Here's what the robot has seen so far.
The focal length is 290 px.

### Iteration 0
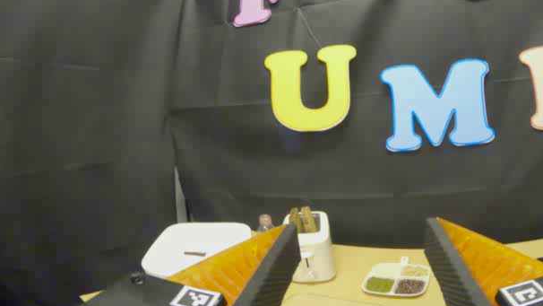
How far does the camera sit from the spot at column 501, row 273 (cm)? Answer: 7.7

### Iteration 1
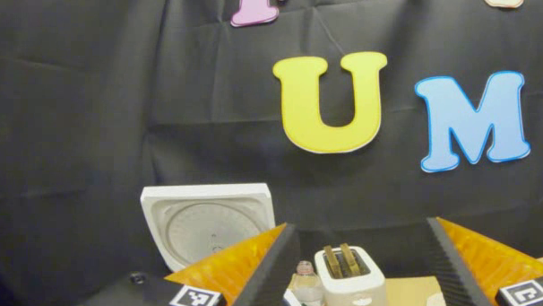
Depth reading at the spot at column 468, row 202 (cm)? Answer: 71.7
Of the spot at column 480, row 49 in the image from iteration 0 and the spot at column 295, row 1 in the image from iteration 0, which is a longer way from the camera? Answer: spot at column 295, row 1 in the image from iteration 0

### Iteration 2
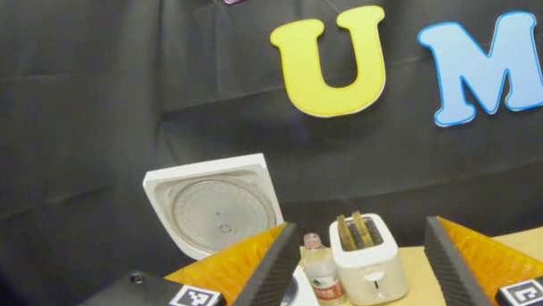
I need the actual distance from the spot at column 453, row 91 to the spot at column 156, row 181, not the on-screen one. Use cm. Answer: 76.5

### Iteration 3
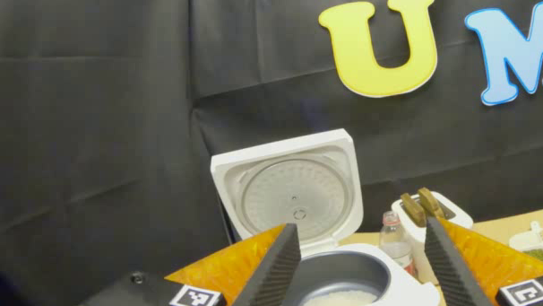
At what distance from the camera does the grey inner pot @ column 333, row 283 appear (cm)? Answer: 61.5

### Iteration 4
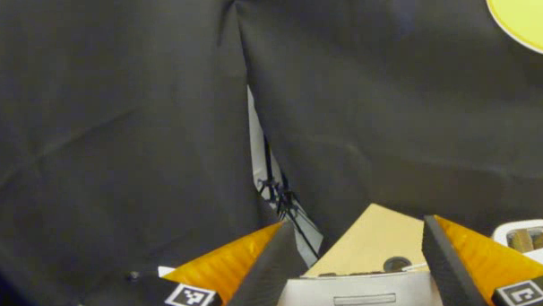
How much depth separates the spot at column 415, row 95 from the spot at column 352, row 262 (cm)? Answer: 12.6
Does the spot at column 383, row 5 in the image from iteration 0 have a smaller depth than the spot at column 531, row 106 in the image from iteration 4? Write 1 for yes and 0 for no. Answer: 0
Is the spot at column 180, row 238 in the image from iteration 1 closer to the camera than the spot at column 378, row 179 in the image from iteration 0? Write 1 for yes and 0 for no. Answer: 1
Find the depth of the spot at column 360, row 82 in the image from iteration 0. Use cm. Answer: 92.7
